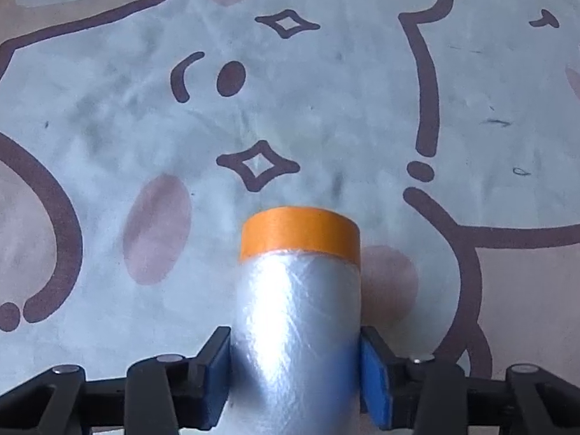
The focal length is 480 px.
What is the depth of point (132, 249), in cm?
19.6
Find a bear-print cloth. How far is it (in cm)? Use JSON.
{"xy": [48, 158], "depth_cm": 20.7}
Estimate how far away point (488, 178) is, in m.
0.242
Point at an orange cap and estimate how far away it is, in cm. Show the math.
Position in the image: (288, 227)
Endpoints: (242, 233), (359, 237)
Size in pixels = √((359 − 242)² + (237 − 233)²) = 117 px
Actual size ≈ 3.8 cm
Distance = focal length × actual size ÷ size in pixels = 480 × 3.8 ÷ 117 = 15.6 cm
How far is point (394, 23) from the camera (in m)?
0.280
